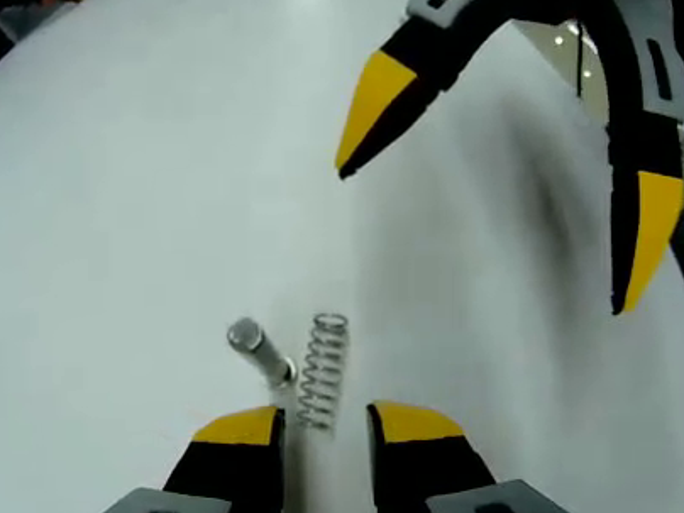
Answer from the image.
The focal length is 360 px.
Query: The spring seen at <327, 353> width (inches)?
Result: Around 0.7 inches, I'd say.
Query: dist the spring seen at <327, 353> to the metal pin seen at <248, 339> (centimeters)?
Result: Best guess: 6.1 centimeters.
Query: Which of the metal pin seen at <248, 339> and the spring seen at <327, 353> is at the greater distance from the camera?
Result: The spring is further away.
